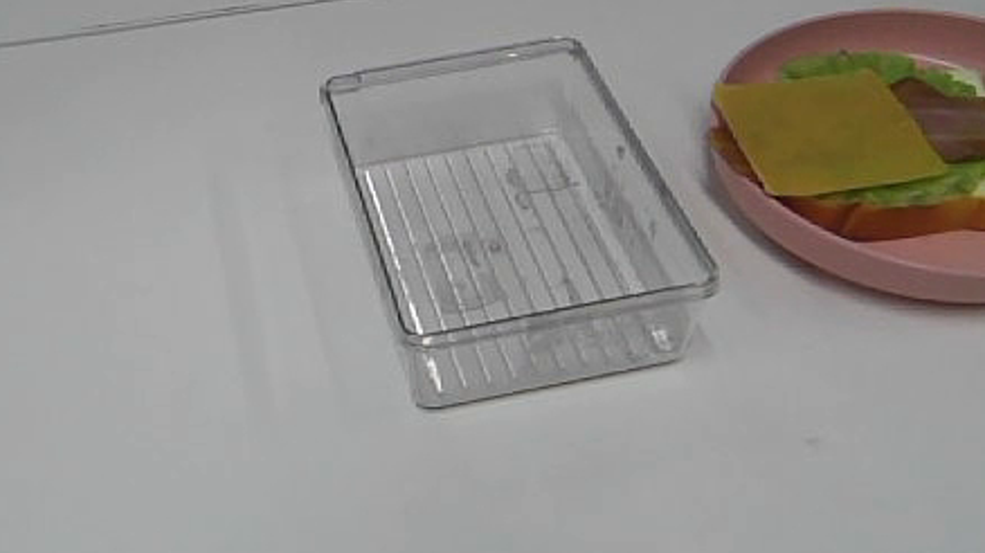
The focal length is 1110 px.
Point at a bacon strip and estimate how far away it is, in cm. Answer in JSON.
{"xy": [968, 129], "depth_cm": 52.8}
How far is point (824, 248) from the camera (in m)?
0.50
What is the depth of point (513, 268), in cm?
52.7
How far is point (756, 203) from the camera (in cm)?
51.9
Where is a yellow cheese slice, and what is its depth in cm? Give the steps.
Location: (833, 131)
Edges: (738, 142), (915, 124)
Apparent size = √((915 − 738)² + (142 − 124)²) = 178 px
Actual size ≈ 8.4 cm
Depth = focal length × actual size / apparent size = 1110 × 8.4 / 178 = 52.4 cm
